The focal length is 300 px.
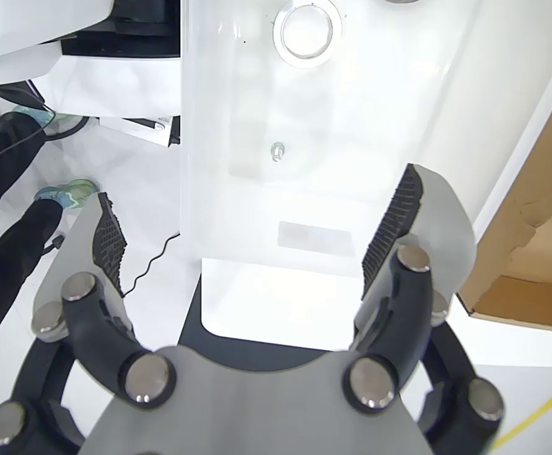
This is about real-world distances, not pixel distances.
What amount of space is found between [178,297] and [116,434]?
1.56 metres

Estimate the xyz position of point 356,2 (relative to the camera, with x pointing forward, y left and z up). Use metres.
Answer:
(0.190, -0.057, 0.160)

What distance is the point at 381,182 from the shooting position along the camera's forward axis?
286 mm

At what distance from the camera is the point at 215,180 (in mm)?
286

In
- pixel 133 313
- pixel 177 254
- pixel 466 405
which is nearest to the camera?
pixel 466 405

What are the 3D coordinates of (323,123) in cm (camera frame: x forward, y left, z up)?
(24.9, -3.9, 8.9)

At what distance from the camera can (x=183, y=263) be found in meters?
1.37

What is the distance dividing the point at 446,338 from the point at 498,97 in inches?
9.46

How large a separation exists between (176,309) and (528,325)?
1509mm

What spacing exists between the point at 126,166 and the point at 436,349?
1196mm

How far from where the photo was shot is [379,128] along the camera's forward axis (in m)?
0.25

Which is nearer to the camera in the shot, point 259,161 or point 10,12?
point 10,12

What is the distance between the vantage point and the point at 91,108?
0.61 metres

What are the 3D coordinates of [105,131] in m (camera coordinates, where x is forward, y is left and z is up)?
(0.995, 0.621, 0.336)

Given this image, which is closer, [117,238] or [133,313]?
[117,238]

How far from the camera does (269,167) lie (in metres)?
0.28

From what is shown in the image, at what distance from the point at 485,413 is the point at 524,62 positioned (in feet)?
0.88

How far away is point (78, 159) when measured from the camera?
1.05 metres

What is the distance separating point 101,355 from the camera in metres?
0.07

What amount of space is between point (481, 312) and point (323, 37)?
282 mm

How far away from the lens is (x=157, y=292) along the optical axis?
1.49 m

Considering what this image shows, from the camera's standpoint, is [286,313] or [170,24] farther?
[170,24]

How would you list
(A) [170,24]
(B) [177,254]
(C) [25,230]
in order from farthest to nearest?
(B) [177,254] → (C) [25,230] → (A) [170,24]
